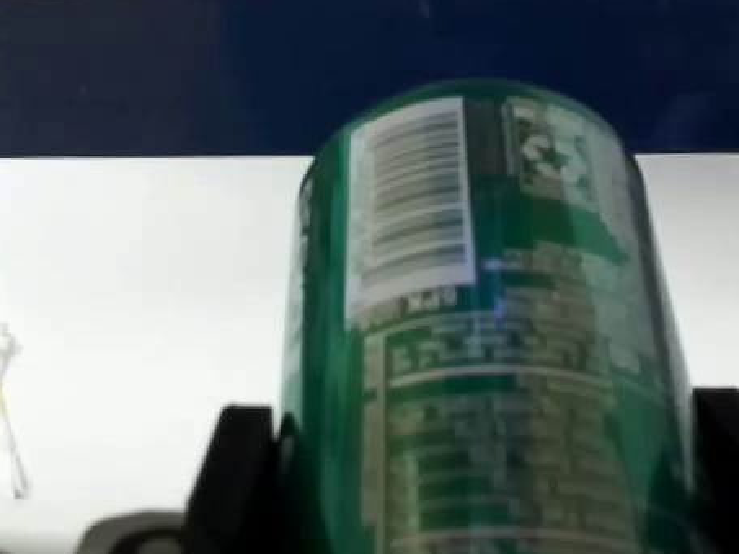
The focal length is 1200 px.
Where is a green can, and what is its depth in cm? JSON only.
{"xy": [488, 476], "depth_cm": 12.8}
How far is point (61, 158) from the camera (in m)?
0.317
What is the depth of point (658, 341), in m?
0.150
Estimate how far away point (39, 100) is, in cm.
33.4
